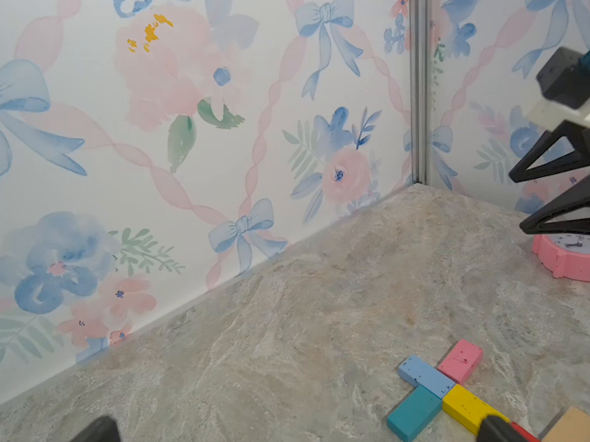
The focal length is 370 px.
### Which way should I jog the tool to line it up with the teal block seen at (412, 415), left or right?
right

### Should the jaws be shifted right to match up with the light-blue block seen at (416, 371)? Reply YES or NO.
YES

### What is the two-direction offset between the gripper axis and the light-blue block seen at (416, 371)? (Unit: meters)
0.138 m to the right; 0.262 m down

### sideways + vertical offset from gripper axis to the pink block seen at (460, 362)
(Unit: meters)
0.190 m to the right; 0.252 m down

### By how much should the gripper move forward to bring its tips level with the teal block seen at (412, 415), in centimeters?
roughly 20.2 cm

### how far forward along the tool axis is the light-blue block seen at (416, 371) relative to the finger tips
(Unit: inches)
roughly 10.1 in

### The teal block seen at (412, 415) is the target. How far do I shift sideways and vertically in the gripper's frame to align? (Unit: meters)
0.120 m to the right; 0.264 m down

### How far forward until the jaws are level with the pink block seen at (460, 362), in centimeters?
roughly 25.9 cm

